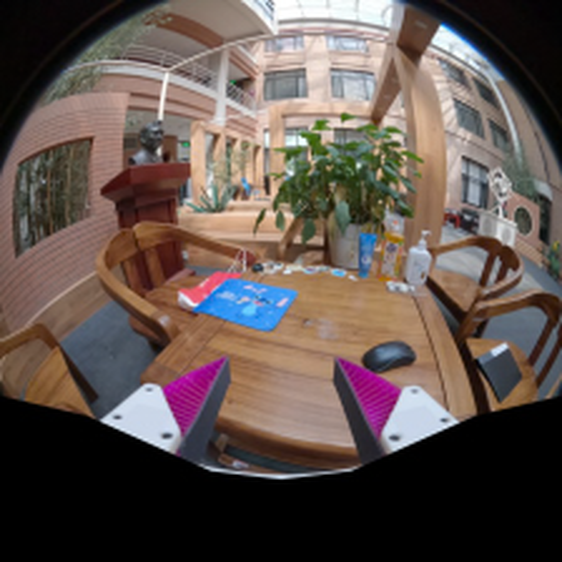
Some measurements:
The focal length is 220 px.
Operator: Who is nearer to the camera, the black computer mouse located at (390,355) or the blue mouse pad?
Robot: That's the black computer mouse.
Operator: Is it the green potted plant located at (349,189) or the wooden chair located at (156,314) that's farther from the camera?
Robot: The farther one is the green potted plant.
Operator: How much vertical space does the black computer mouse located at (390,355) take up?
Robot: It's 3.8 cm tall.
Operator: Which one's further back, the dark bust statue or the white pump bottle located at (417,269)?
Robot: The dark bust statue, I'd say.
